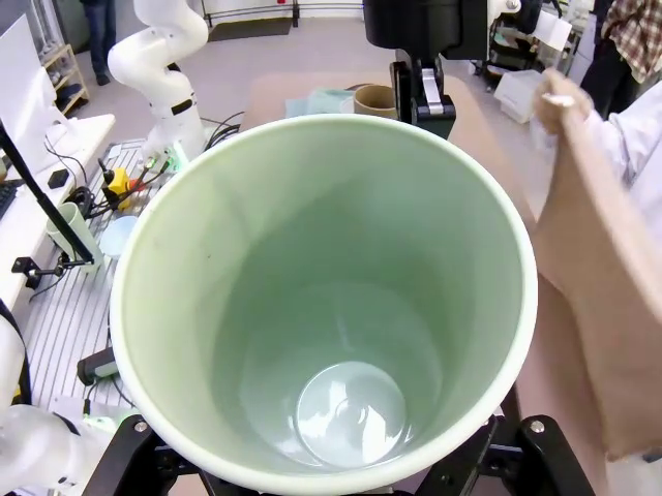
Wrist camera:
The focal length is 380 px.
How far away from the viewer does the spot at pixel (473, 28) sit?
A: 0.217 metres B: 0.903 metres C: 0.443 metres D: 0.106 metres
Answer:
A
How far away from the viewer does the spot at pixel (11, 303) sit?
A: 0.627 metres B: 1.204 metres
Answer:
A
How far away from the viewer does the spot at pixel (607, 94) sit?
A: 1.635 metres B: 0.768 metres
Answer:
A
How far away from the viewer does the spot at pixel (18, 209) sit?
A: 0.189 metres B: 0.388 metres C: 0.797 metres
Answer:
C
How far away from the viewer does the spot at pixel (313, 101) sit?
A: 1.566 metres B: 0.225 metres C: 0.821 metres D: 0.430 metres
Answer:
C
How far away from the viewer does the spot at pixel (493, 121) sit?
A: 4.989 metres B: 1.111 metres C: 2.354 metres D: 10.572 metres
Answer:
C
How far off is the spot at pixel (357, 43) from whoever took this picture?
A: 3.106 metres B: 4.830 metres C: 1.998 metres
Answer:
A
